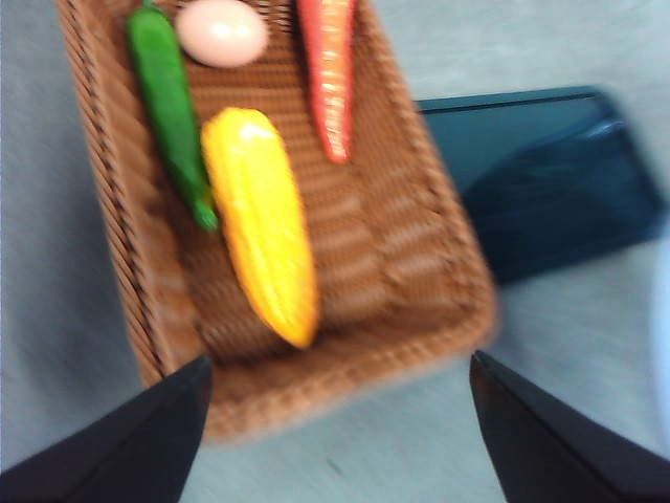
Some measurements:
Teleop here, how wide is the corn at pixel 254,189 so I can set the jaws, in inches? 1.8 inches, roughly.
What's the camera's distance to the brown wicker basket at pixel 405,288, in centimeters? Its depth is about 31.9 centimeters.
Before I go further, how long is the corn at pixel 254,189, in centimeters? Approximately 14.3 centimeters.
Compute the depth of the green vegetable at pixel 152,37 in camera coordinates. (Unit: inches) The camera is 11.9 inches from the green vegetable at pixel 152,37.
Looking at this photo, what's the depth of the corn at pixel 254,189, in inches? About 10.6 inches from the camera.
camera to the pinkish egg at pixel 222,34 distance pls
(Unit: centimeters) Estimated at 31.8 centimeters.
